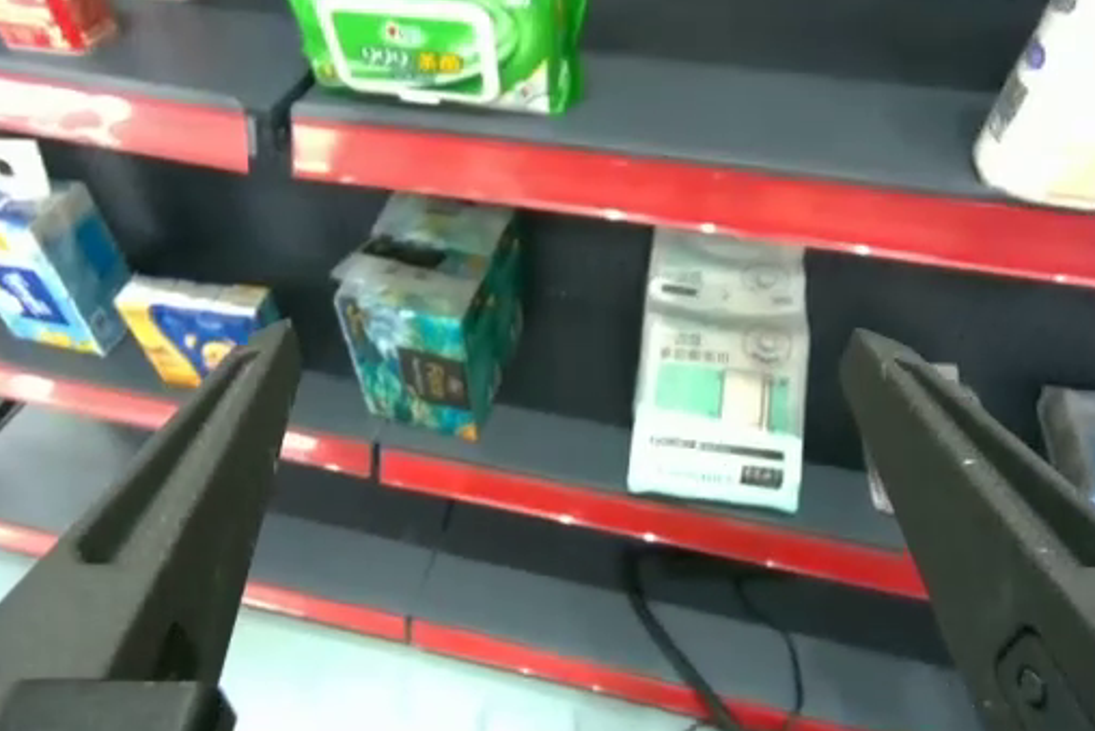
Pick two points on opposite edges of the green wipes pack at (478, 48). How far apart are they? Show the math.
Real size ≈ 18.1 cm
Edge pixels: (305, 48), (576, 48)
Size in the image = 576 − 305 = 271 px
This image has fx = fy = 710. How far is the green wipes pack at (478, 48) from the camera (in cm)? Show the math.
Depth = focal length × real size ÷ size in the image = 710 × 18.1 ÷ 271 = 47.4 cm
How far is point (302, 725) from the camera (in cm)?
103.0
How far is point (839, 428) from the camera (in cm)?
80.5
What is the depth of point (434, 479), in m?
0.761
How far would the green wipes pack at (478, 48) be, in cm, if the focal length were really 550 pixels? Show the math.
Depth = focal length × real size ÷ size in the image = 550 × 18.1 ÷ 271 = 36.7 cm
